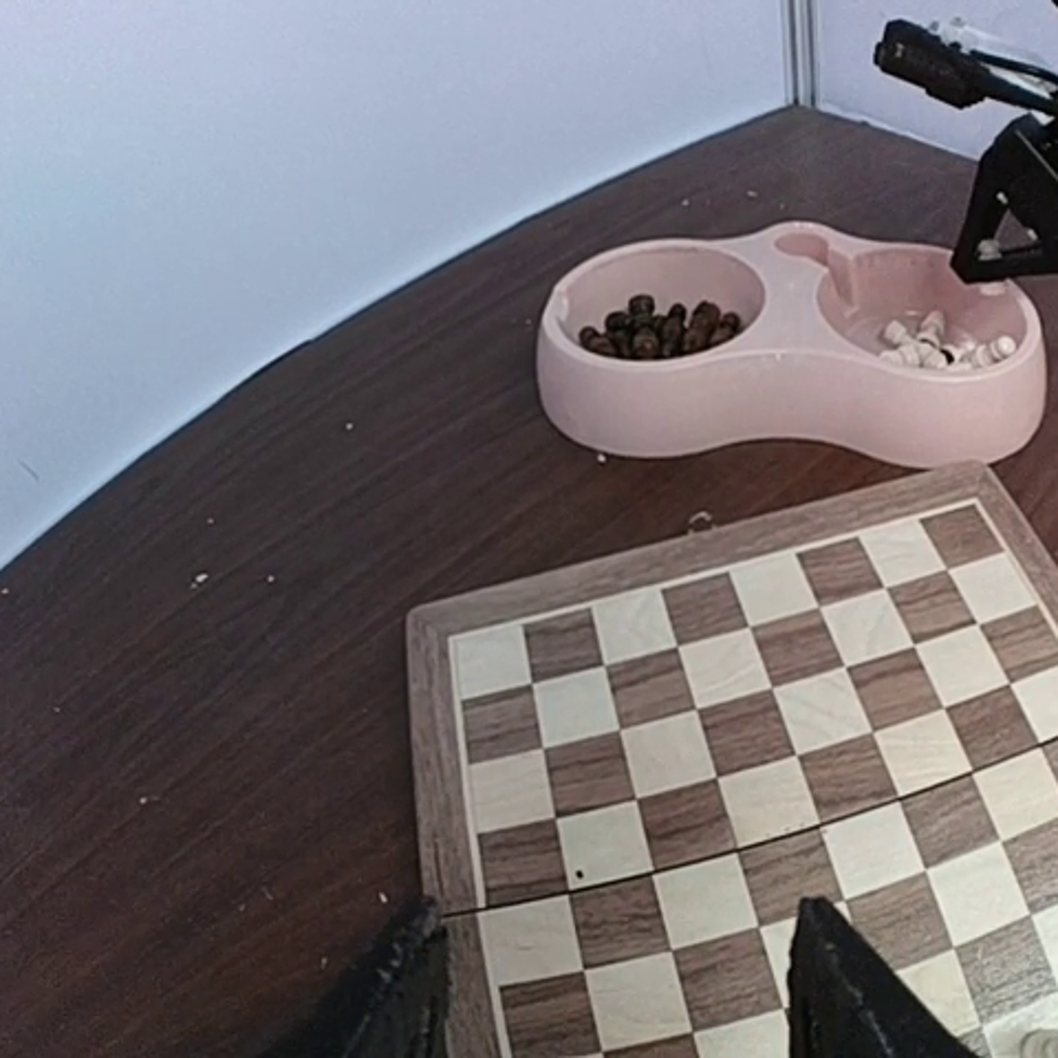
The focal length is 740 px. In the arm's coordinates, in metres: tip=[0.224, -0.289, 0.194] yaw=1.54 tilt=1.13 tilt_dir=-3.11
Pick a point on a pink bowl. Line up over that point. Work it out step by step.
Pink bowl: at (810, 287)
Spot straight below the gripper: (685, 1016)
Error right in the picture ≈ 0.092 m
Error up in the picture ≈ 0.350 m
Picture right, in the arm's axes = (cos(yaw), sin(yaw)) = (cos(1.54), sin(1.54)) = (0.031, 1.000)
Picture up, in the arm's axes = (-sin(yaw), cos(yaw)) = (-1.000, 0.031)
Move = error right · picture right + error up · picture up = 0.092 · (0.031, 1.000) + 0.350 · (-1.000, 0.031) = (-0.347, 0.103) m
Goal = tip + move = (0.224, -0.289) + (-0.347, 0.103) = (-0.123, -0.186) m
Length of the move = √((-0.347)² + 0.103²) = 0.362 m
Lined up before moving (within 0.02 m)? 0.362 ≥ 0.02, so no
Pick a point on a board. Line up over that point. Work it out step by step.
Board: at (849, 699)
Spot straight below the gripper: (685, 1016)
Error right in the picture ≈ 0.068 m
Error up in the picture ≈ 0.112 m
Picture right, in the arm's axes = (cos(yaw), sin(yaw)) = (cos(1.54), sin(1.54)) = (0.031, 1.000)
Picture up, in the arm's axes = (-sin(yaw), cos(yaw)) = (-1.000, 0.031)
Move = error right · picture right + error up · picture up = 0.068 · (0.031, 1.000) + 0.112 · (-1.000, 0.031) = (-0.110, 0.071) m
Goal = tip + move = (0.224, -0.289) + (-0.110, 0.071) = (0.114, -0.218) m
Length of the move = √((-0.110)² + 0.071²) = 0.131 m
Lined up before moving (within 0.02 m)? 0.131 ≥ 0.02, so no
